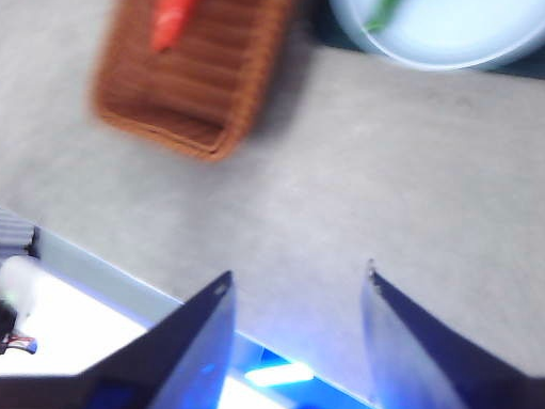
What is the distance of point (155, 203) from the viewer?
20.52 inches

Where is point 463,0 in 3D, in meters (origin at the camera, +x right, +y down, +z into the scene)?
(0.154, -0.164, 0.377)

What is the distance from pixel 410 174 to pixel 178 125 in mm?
225

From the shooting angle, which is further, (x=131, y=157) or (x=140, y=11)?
(x=131, y=157)

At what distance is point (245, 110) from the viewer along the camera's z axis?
40.2 cm

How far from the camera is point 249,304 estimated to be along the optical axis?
45.3cm

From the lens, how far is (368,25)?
1.305 feet

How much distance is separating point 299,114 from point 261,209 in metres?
0.096

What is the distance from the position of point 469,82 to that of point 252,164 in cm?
20.7

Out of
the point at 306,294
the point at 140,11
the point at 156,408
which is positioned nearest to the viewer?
the point at 156,408

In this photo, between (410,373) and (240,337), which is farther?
(240,337)

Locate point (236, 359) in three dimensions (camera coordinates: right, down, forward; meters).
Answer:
(-0.033, 0.144, 0.456)

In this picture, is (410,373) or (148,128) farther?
(148,128)

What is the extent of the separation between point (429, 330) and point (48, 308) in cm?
57.6

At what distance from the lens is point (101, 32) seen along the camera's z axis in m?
0.584

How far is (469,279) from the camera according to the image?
1.184 feet

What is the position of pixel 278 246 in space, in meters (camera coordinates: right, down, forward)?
(0.006, 0.038, 0.444)

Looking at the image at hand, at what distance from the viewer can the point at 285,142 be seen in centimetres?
45.0

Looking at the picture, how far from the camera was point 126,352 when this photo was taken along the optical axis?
8.9 cm

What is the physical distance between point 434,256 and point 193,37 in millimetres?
324

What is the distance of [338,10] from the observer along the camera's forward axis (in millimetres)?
431

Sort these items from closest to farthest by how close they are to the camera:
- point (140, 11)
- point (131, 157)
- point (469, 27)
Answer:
point (469, 27) < point (140, 11) < point (131, 157)

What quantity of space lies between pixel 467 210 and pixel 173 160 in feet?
0.984
